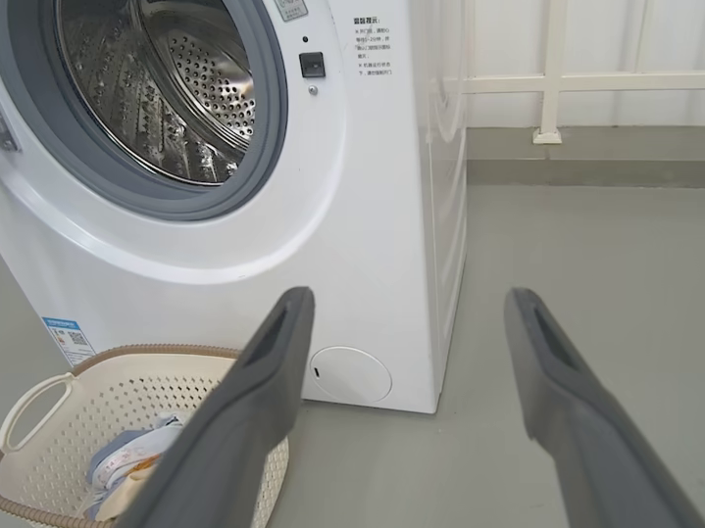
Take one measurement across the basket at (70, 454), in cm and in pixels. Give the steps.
Physical size: about 21.7 cm
Endpoints: (23, 520), (151, 346)
Size in the image = sqrt((151 - 23)^2 + (520 - 346)^2) = 216 px
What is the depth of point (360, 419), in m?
0.642
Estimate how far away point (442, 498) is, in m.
0.539
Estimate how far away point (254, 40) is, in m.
0.424
